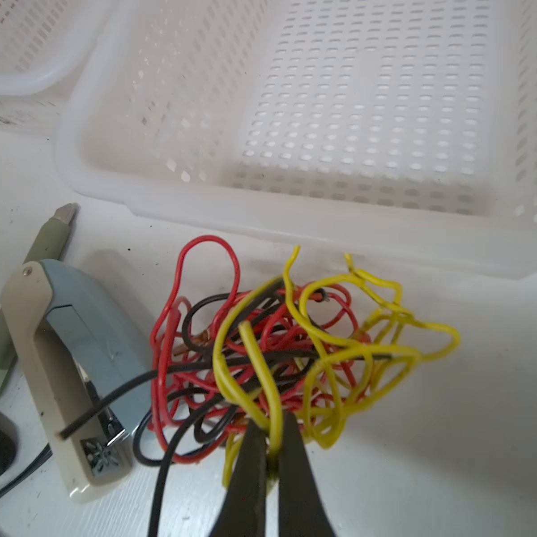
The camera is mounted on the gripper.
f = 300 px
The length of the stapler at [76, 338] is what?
About 14.7 cm.
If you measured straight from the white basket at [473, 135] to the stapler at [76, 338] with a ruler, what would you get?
About 29.1 cm.
